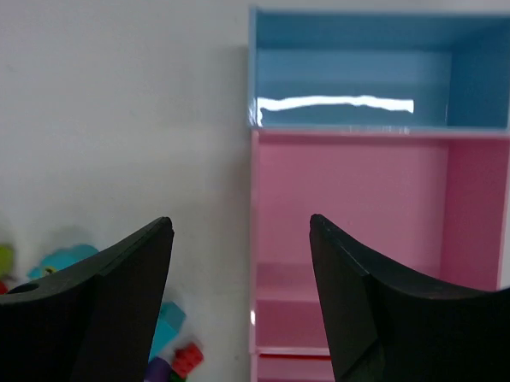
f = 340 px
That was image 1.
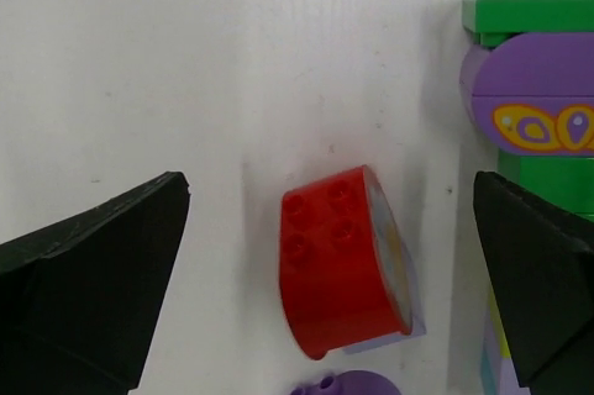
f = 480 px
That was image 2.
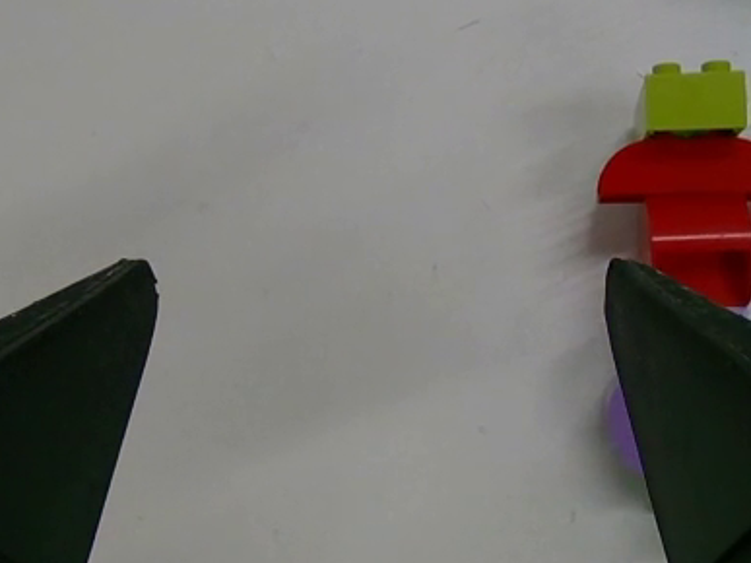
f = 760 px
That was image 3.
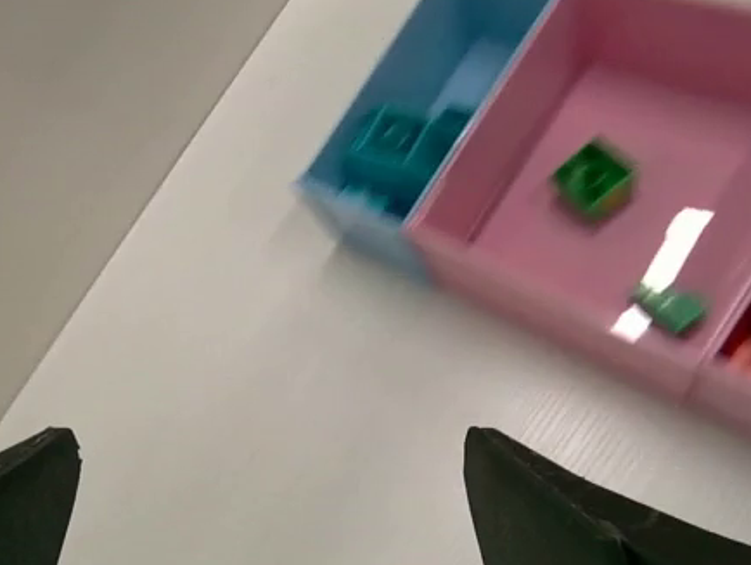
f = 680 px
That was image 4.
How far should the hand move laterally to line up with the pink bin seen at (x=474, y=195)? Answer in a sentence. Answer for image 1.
The left-right offset of the pink bin seen at (x=474, y=195) with respect to the end effector is 17.2 centimetres right.
